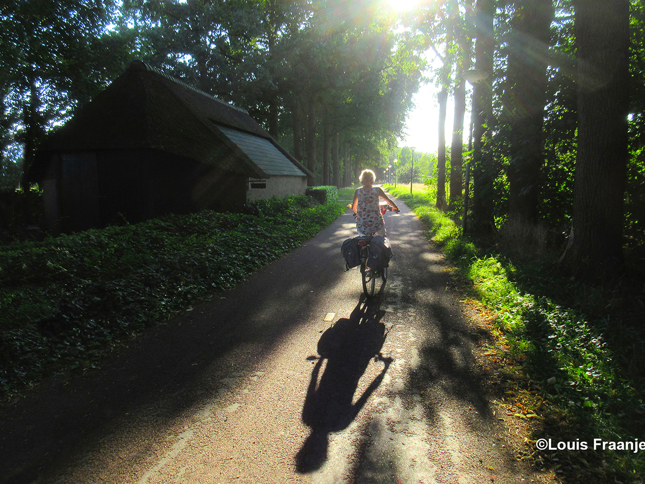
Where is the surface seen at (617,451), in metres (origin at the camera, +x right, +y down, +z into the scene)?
(1.97, 1.40, 2.70)

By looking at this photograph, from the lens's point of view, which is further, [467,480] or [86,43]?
[86,43]

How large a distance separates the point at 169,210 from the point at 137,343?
9.69 metres

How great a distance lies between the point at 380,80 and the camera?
30280mm

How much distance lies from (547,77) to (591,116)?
3.25m

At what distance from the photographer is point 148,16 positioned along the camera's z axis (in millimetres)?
28005

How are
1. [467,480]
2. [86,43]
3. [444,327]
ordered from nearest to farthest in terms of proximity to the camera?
[467,480] < [444,327] < [86,43]

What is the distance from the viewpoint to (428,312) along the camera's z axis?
580 cm

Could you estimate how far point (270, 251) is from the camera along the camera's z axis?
393 inches

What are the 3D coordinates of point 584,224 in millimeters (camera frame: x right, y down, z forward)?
(3930, -262, 6070)

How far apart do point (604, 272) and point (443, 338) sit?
112 inches

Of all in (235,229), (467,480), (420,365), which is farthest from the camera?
(235,229)

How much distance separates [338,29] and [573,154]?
59.6ft

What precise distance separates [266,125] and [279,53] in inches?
403

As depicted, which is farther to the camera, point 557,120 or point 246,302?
point 557,120

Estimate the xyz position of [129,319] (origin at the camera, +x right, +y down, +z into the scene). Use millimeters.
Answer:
(-2571, 1025, 5439)

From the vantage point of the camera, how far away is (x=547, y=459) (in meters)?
2.79

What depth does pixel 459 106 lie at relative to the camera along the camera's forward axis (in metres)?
18.2

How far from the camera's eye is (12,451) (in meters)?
3.01

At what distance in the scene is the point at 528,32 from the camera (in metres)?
8.98

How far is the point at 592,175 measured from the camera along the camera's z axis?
236 inches

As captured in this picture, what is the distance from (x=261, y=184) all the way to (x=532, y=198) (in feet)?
41.4

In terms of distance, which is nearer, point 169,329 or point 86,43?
point 169,329
